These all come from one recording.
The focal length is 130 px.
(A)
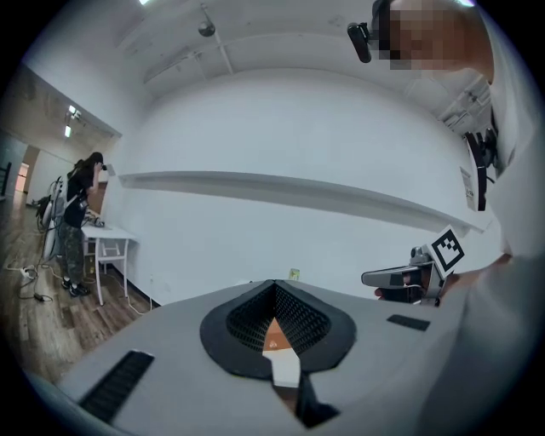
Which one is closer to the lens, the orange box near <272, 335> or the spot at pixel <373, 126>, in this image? the orange box near <272, 335>
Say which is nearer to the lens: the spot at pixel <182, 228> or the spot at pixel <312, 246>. the spot at pixel <312, 246>
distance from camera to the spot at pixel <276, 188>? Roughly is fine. 40 inches
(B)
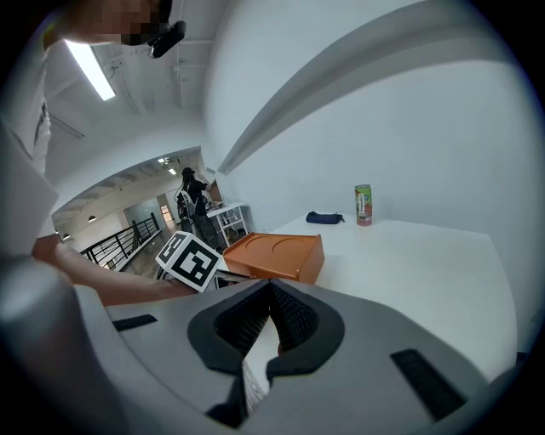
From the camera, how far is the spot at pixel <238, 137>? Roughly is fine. 45 inches
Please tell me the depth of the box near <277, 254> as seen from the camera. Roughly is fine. 12 inches
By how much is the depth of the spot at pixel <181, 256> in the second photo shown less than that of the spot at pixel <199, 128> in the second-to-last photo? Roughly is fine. 34 inches
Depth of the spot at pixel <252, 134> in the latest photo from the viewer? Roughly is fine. 46 inches
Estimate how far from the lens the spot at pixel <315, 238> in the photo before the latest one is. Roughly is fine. 36 inches
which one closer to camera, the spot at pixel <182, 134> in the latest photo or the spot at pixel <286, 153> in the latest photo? the spot at pixel <286, 153> in the latest photo
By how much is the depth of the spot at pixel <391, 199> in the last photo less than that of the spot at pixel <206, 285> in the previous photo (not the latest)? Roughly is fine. 20 inches
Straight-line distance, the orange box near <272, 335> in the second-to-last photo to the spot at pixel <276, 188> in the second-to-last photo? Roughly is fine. 36 inches
